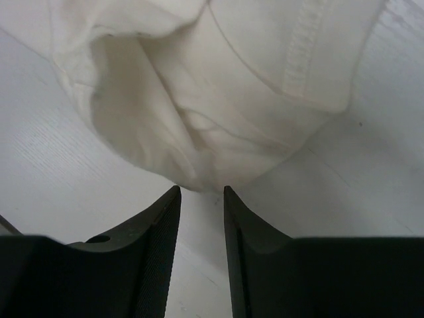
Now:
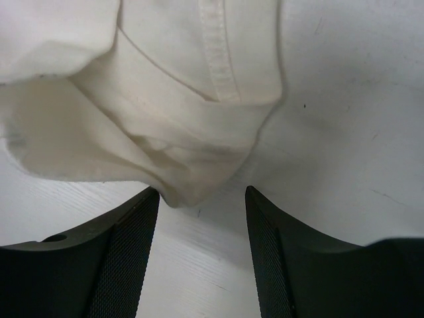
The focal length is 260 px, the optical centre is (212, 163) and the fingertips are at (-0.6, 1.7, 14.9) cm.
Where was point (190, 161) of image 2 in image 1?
[228, 148]
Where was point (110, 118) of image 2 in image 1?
[164, 85]
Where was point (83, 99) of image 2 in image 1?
[146, 61]
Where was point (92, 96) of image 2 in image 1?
[153, 60]
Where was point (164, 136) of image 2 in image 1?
[215, 116]
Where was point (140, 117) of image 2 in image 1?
[195, 92]
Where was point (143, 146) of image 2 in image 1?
[185, 121]
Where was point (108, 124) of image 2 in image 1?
[161, 90]
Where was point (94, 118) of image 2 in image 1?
[151, 82]
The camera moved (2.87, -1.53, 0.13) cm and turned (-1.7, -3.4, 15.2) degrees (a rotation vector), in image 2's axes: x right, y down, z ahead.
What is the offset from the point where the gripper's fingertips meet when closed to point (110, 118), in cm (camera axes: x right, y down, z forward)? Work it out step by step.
Same point in image 1: (164, 85)
Lens distortion: small
With the camera's turn undone = (164, 85) rotated by (1.7, 3.4, -15.2) degrees = (160, 91)
Parallax in x = 160 - 110 = 50 px
Pixels from centre = 160 - 212 = -52 px
Depth = (focal length * move right - pixels from centre * move ahead) / parallax = (260 * 2.87 - (-52) * 0.13) / 50 = (746.2 - (-6.76)) / 50 = 752.96 / 50 = 15.1 cm
Right of the camera = (x - centre x) * depth / focal length = (110 - 212) * 15.1 / 260 = -5.9 cm
Down from the camera = (y - centre y) * depth / focal length = (118 - 163) * 15.1 / 260 = -2.6 cm
From the fingertips = (right, down, depth) - fingertips = (-5.9, -2.6, 15.1) - (-0.6, 1.7, 14.9) = (-5.3, -4.3, 0.2) cm
Between the fingers? no
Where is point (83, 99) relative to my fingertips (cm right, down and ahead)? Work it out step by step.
Same point in image 1: (146, 61)
Lens distortion: small
With the camera's turn undone = (146, 61) rotated by (1.7, 3.4, -15.2) degrees = (136, 73)
Parallax in x = 136 - 83 = 53 px
Pixels from centre = 136 - 212 = -76 px
Depth = (focal length * move right - pixels from centre * move ahead) / parallax = (260 * 2.87 - (-76) * 0.13) / 53 = (746.2 - (-9.88)) / 53 = 756.08 / 53 = 14.3 cm
Right of the camera = (x - centre x) * depth / focal length = (83 - 212) * 14.3 / 260 = -7.1 cm
Down from the camera = (y - centre y) * depth / focal length = (99 - 163) * 14.3 / 260 = -3.5 cm
From the fingertips = (right, down, depth) - fingertips = (-7.1, -3.5, 14.3) - (-0.6, 1.7, 14.9) = (-6.5, -5.2, -0.6) cm
Between the fingers? no
